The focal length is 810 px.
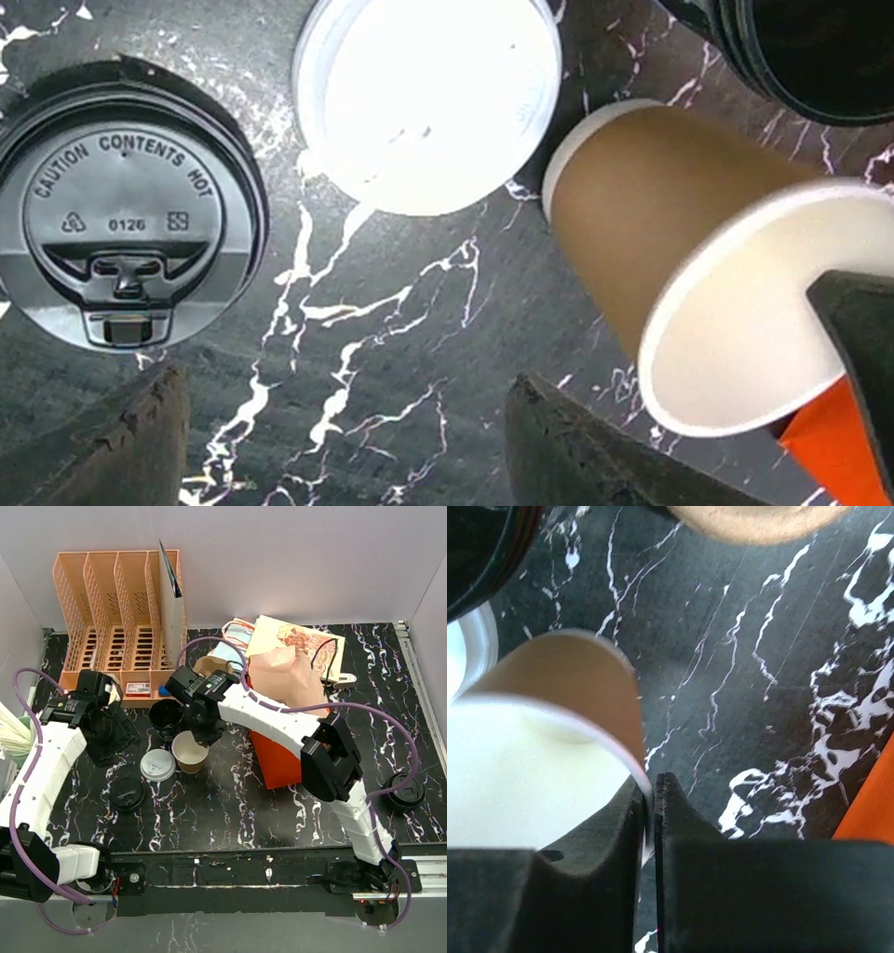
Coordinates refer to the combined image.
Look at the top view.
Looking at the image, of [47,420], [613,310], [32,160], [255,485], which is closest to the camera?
[32,160]

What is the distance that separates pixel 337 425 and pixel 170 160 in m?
0.145

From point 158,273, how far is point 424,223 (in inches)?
3.87

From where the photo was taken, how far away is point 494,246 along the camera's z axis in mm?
313

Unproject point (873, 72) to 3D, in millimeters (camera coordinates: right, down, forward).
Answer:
(102, -44, 208)

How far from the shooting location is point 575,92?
29.1 cm

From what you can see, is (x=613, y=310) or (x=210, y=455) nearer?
(x=613, y=310)

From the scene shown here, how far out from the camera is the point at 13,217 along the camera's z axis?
225mm

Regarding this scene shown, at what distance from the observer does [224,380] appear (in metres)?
0.303

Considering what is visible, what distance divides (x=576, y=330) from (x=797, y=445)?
156 mm

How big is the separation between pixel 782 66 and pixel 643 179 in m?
0.059

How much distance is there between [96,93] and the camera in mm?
223

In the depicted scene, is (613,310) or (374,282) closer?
(613,310)

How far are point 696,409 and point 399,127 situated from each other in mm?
125

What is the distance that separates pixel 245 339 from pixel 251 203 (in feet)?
0.220

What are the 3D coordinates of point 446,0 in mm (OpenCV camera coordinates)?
(-1, -74, 242)

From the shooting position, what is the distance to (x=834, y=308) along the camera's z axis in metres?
0.244

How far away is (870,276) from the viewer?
242 millimetres

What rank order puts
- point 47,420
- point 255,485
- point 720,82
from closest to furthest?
1. point 47,420
2. point 720,82
3. point 255,485

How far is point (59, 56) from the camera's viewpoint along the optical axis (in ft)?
0.743

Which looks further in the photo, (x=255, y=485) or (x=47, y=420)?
(x=255, y=485)

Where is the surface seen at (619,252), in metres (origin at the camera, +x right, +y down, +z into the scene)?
(0.051, 0.000, 0.247)

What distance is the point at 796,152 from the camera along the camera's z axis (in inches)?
13.31
